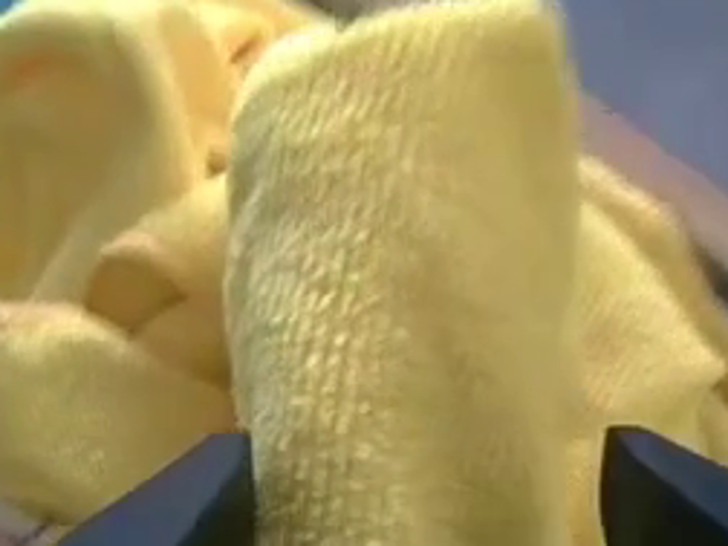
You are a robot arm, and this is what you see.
the point at 712,105 depth beyond the point at 189,353 = 107cm
depth at the point at 203,209 = 19cm
point-to-point distance the point at 507,169–the point at 189,353 = 9cm
range to the point at 304,362 = 11cm
